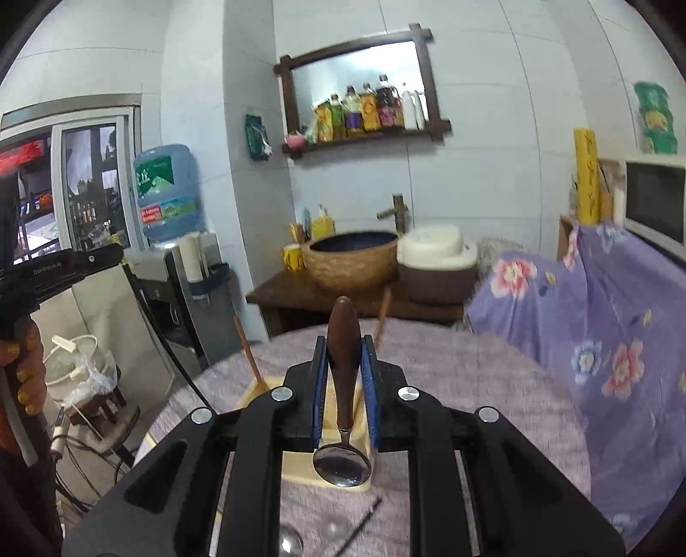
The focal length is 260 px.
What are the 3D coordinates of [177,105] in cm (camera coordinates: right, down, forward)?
(-78.5, -80.7, 86.0)

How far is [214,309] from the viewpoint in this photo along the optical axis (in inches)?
40.33

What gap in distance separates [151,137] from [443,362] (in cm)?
151.1

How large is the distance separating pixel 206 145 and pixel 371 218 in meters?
0.796

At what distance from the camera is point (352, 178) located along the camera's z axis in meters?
1.140

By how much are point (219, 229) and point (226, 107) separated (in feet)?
1.667

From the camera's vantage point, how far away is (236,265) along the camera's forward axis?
103.8cm

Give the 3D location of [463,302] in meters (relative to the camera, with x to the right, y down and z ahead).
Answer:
(0.345, 0.075, 0.705)

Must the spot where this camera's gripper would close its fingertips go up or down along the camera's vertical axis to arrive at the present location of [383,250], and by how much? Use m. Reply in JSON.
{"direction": "up", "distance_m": 0.118}

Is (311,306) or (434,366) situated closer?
(434,366)

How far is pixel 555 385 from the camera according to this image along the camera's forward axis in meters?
0.334

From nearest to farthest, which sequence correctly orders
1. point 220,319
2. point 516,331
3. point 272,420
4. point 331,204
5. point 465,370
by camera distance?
point 272,420 → point 465,370 → point 516,331 → point 220,319 → point 331,204

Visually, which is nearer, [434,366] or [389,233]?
[434,366]

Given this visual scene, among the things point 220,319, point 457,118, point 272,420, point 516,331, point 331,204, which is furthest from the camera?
point 331,204

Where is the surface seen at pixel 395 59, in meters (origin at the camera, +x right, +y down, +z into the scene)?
(0.223, -0.948, 0.844)

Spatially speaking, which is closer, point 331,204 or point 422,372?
point 422,372

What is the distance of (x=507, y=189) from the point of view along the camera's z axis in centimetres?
90.7

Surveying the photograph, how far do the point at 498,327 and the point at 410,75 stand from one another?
3.387 ft

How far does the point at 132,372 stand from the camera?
0.869 metres

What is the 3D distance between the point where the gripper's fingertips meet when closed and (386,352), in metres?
0.455

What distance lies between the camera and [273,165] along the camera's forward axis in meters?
1.120

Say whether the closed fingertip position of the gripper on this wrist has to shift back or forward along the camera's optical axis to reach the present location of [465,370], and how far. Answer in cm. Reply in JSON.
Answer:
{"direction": "forward", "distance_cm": 32.3}

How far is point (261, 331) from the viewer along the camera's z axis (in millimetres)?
1133

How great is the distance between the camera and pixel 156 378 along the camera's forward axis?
998 millimetres

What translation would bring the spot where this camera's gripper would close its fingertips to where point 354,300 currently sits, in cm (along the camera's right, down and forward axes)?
(3.2, 3.7, 70.1)

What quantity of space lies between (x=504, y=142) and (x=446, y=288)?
28.26 inches

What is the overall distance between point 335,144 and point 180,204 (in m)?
0.697
